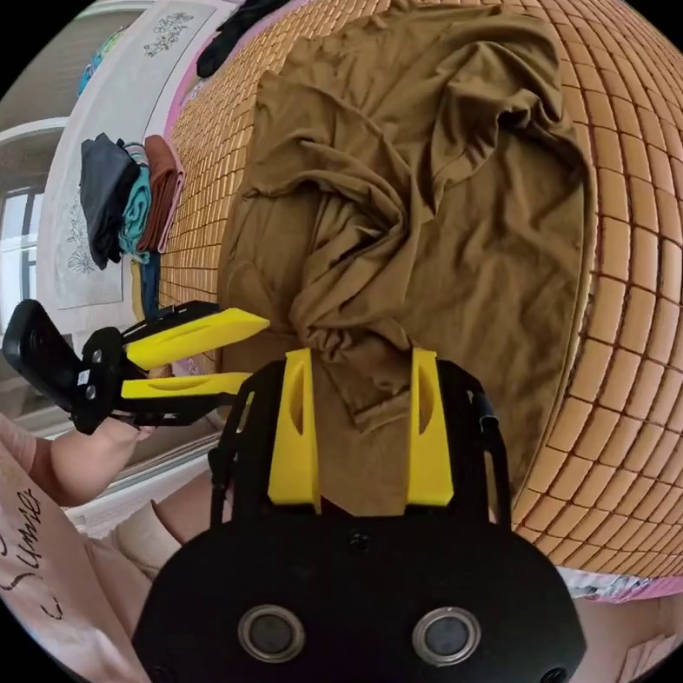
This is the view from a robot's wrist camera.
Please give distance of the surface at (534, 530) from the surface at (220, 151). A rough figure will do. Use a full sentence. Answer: The distance separating the surface at (534, 530) and the surface at (220, 151) is roughly 0.69 m.
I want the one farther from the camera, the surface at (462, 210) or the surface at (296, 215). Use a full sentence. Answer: Of the surface at (462, 210) and the surface at (296, 215), the one sitting further away is the surface at (296, 215).
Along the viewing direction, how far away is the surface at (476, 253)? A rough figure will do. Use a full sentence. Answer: The distance between the lens and the surface at (476, 253) is 0.14 m.
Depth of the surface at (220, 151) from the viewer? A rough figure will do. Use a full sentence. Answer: From the lens, the surface at (220, 151) is about 0.34 m away.
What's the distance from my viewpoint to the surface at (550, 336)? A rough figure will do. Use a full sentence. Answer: The photo places the surface at (550, 336) at a depth of 0.12 m.
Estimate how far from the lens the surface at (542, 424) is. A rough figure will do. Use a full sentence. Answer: The surface at (542, 424) appears at a camera distance of 0.12 m.
